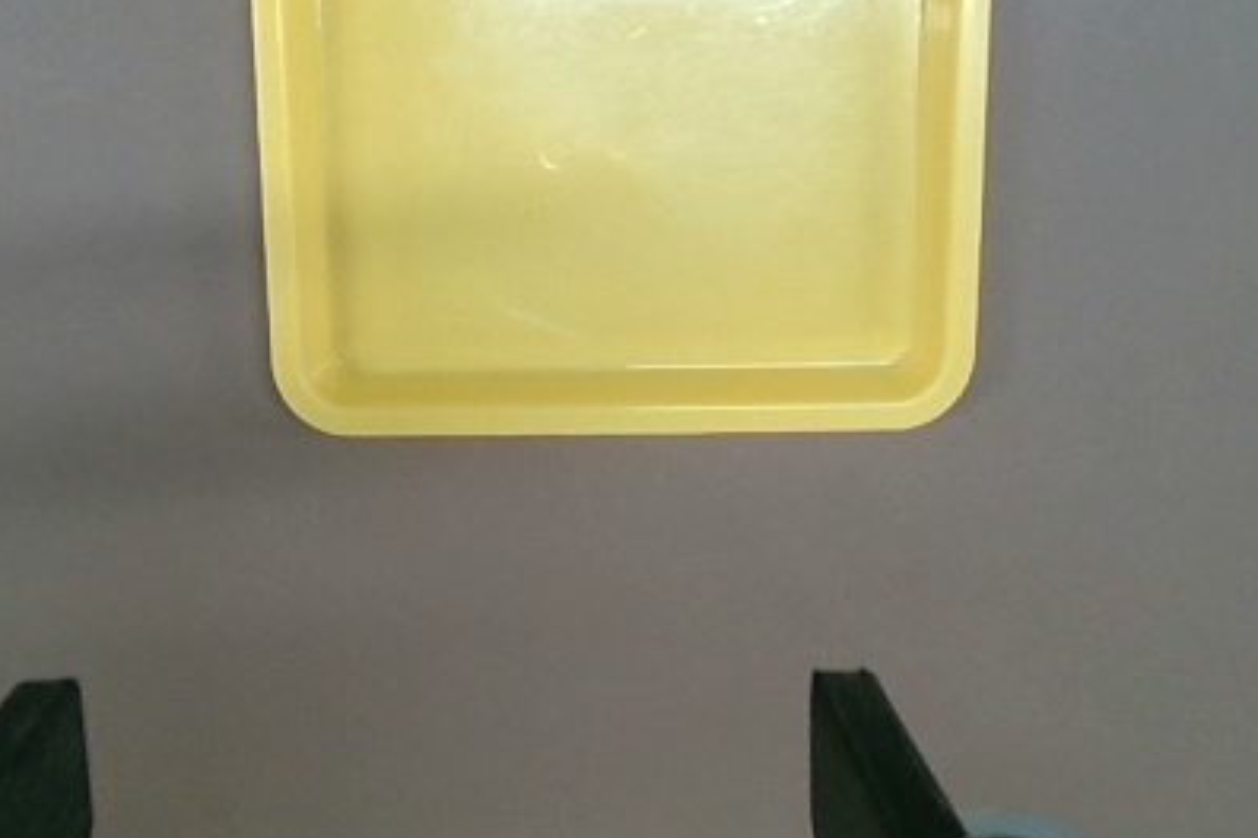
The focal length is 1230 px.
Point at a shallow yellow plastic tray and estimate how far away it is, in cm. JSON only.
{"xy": [627, 131], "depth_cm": 58.9}
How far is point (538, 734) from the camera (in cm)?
64.3
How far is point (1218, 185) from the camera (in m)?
0.584
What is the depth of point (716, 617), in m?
0.628
